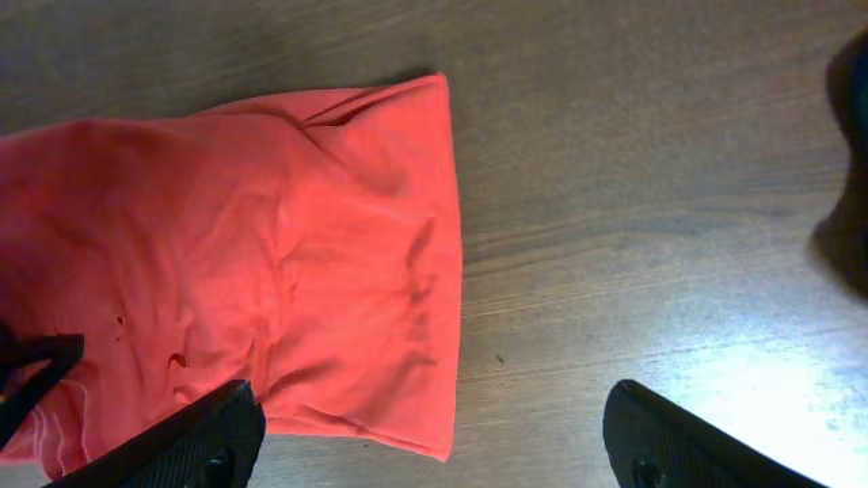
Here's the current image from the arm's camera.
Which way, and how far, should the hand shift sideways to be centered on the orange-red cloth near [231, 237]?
left: 13.5 cm
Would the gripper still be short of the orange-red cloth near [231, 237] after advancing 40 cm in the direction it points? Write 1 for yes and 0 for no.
0
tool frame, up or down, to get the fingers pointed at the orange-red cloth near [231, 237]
down
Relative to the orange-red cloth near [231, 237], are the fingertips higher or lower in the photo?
lower
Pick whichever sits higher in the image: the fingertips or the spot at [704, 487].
the fingertips
